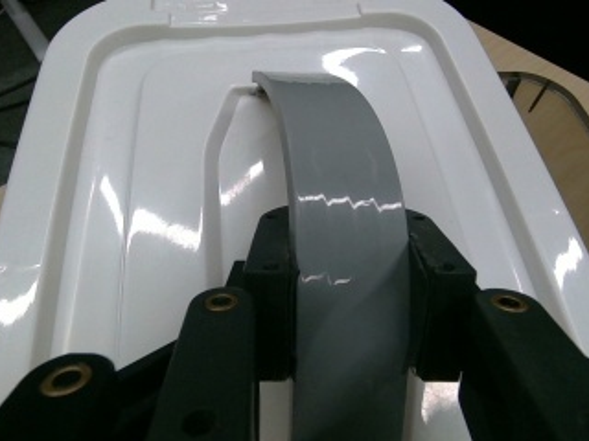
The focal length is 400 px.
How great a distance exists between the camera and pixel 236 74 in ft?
0.51

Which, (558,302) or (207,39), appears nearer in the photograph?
(558,302)

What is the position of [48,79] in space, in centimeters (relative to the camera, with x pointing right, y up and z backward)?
(-8.3, 4.7, -13.7)

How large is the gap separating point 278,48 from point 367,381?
13.5 cm

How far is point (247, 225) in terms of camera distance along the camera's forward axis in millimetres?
118

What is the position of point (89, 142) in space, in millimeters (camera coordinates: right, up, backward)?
(-67, 25, -132)

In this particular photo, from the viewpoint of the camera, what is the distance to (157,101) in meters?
0.15

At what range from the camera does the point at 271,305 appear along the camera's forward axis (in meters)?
0.07

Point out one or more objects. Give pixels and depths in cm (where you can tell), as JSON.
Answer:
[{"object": "lid", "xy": [140, 182], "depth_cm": 12.5}, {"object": "handle", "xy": [337, 175]}]

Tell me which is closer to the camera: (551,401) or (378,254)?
(551,401)

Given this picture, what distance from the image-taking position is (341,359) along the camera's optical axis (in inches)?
2.94

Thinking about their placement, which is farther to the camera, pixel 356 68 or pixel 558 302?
pixel 356 68

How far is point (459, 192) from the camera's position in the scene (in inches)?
4.73

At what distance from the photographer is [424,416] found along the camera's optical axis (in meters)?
0.09

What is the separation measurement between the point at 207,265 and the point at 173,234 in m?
0.01

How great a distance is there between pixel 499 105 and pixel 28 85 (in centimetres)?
172.5

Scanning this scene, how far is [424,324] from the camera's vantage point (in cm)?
7.4
